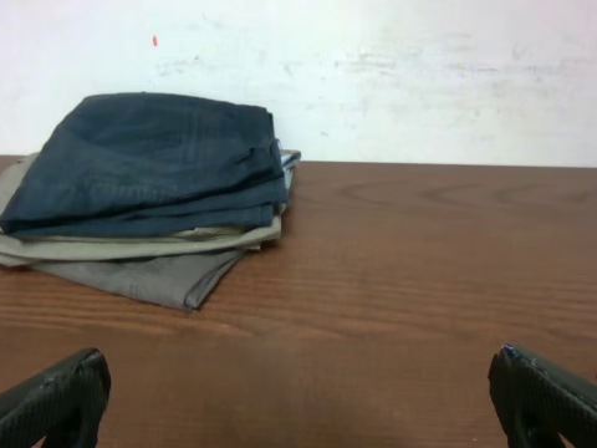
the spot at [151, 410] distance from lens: 26.1 cm.
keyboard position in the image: No keyboard in view.
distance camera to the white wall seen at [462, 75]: 52.9 cm.
